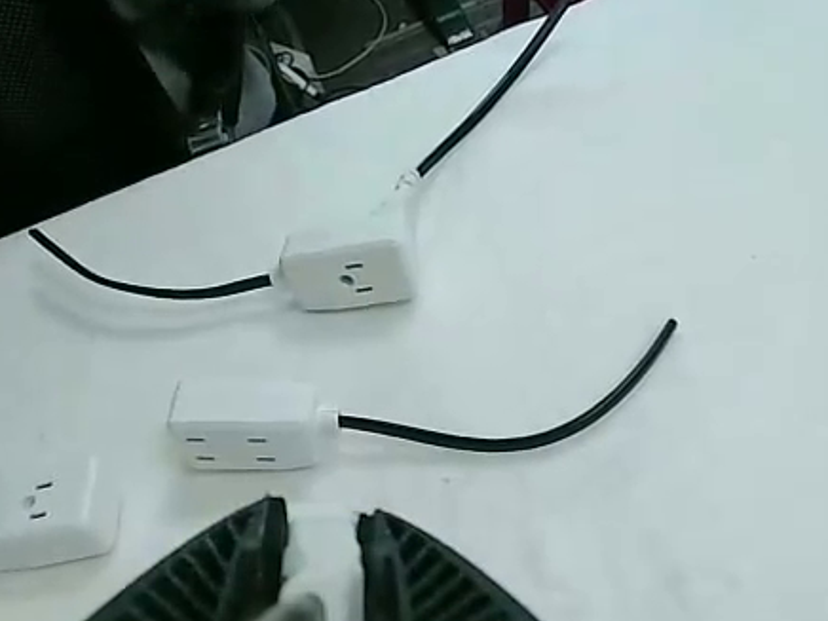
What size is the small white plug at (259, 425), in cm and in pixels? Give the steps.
Real size ≈ 5.5 cm
Opposite edges: (168, 425), (337, 425)
Apparent size = 337 - 168 = 169 px
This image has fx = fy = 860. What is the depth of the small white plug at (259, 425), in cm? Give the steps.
Distance = focal length · real size / apparent size = 860 · 5.5 / 169 = 28.0 cm
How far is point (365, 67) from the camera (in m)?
1.237
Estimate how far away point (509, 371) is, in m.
0.281
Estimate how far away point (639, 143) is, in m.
0.316
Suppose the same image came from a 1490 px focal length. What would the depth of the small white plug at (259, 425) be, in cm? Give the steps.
Distance = focal length · real size / apparent size = 1490 · 5.5 / 169 = 48.5 cm
